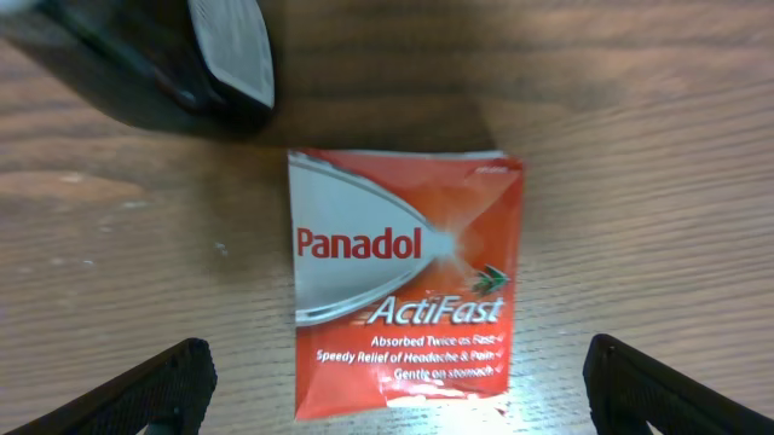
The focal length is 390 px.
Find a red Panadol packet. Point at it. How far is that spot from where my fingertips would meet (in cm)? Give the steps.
Where the fingertips would meet: pixel (386, 357), depth ≈ 9.5 cm
Red Panadol packet: pixel (406, 216), depth ≈ 11.5 cm
Forward = object depth − fingertip depth = 11.5 − 9.5 = 2.0 cm
Right of the fingertips ≈ 0.6 cm
Down from the fingertips ≈ -3.4 cm
Straight-line distance = √(forward² + right² + down²) = √(2.0² + 0.6² + (-3.4)²) = 4.0 cm
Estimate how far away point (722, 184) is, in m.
0.150
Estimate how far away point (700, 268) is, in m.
0.153
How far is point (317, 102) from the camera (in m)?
0.144
